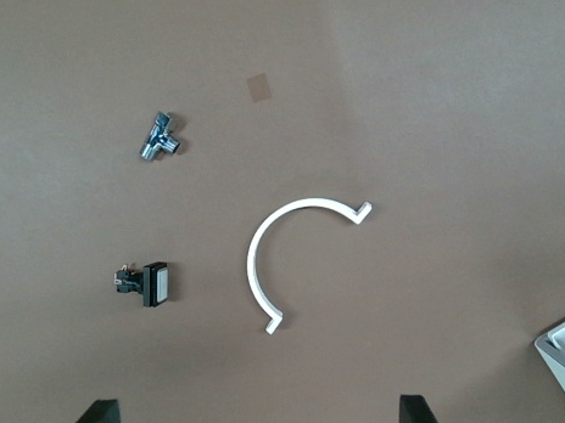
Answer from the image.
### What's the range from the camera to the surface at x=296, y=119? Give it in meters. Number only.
0.564

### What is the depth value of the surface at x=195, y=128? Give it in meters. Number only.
0.571

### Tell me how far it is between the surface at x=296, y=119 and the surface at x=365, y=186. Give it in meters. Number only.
0.115

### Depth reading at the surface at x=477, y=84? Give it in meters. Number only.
0.550

